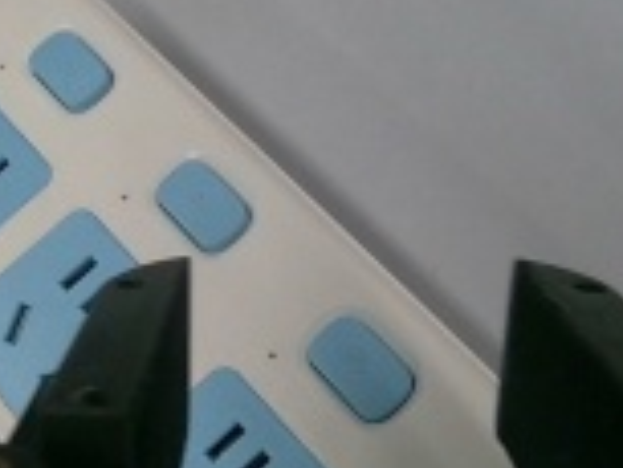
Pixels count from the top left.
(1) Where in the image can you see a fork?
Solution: I can't spot any fork.
